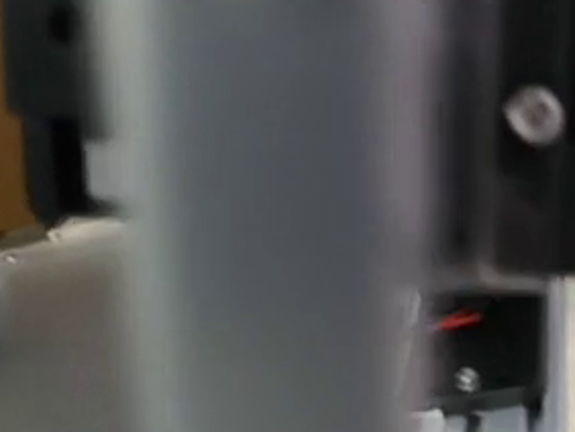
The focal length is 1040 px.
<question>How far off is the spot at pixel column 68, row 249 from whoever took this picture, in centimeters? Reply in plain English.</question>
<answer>The depth of the spot at pixel column 68, row 249 is 85.7 cm.</answer>
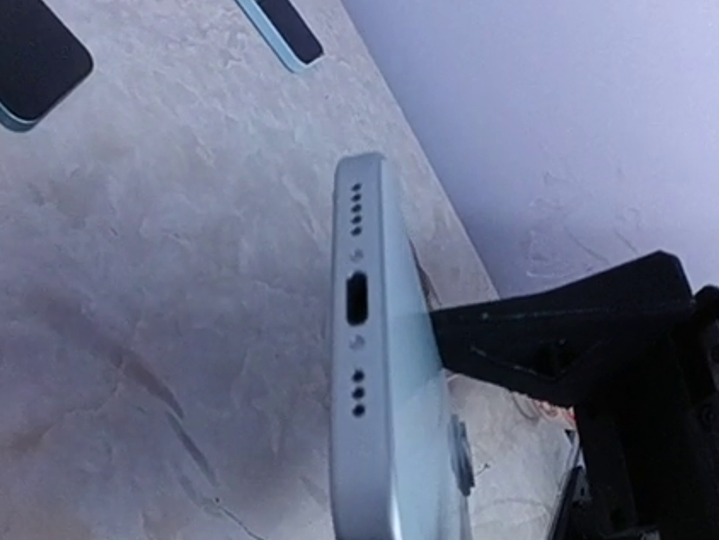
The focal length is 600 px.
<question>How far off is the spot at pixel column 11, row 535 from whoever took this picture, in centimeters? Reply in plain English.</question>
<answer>The depth of the spot at pixel column 11, row 535 is 14.8 cm.</answer>
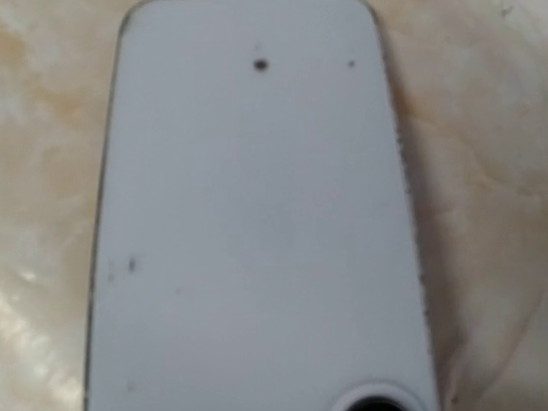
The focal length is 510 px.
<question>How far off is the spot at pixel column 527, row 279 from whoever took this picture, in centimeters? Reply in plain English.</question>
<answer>The depth of the spot at pixel column 527, row 279 is 13.0 cm.</answer>
